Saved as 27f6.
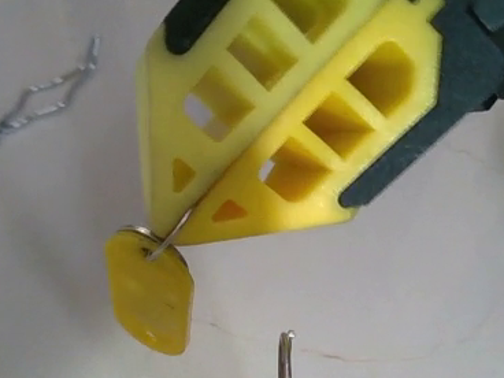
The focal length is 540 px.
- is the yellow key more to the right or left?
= left
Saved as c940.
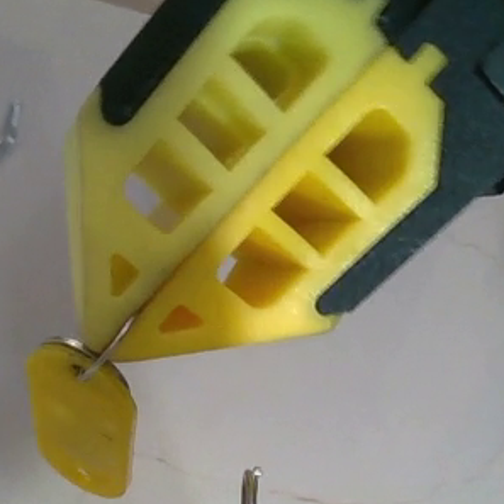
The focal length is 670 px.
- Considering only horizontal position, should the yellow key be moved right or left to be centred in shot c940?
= right
